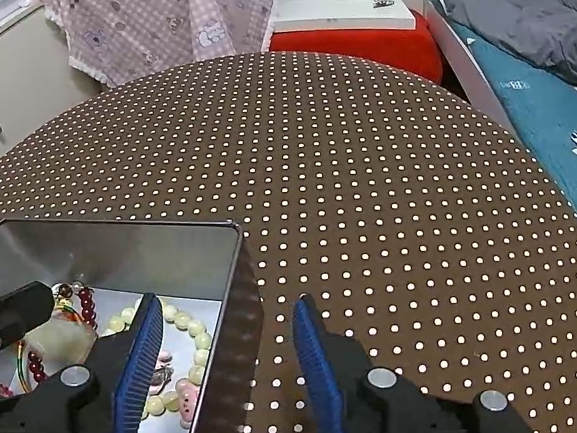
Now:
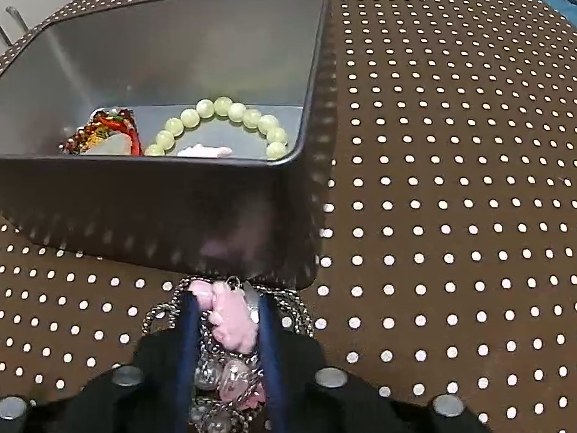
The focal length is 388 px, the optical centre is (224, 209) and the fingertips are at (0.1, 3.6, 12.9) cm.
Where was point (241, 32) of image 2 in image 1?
[170, 251]
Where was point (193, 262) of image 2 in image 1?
out of view
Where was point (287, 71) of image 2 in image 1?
[210, 281]
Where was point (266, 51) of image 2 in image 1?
[191, 268]
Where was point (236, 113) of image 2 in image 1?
[169, 314]
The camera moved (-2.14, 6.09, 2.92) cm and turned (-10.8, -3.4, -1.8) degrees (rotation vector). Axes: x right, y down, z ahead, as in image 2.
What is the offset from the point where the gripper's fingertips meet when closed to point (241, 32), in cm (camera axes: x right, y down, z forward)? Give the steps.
In image 1: (170, 251)
Lens distortion: too large to triangulate
Estimated depth: about 15.3 cm
Right of the camera: about 0.7 cm
Down from the camera: about -7.5 cm
From the fingertips = (right, down, depth) - fingertips = (0.7, -7.5, 15.3) - (0.1, 3.6, 12.9) = (0.6, -11.1, 2.4) cm
Between the fingers? no
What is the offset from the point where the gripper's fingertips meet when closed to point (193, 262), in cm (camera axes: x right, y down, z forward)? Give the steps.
In image 1: out of view, so can't triangulate
Estimated depth: about 13.5 cm
Right of the camera = (x - centre x) * depth / focal length = (193 - 224) * 13.5 / 388 = -1.1 cm
Down from the camera = (y - centre y) * depth / focal length = (262 - 209) * 13.5 / 388 = 1.8 cm
From the fingertips = (right, down, depth) - fingertips = (-1.1, 1.8, 13.5) - (0.1, 3.6, 12.9) = (-1.2, -1.8, 0.6) cm
Between the fingers? maybe
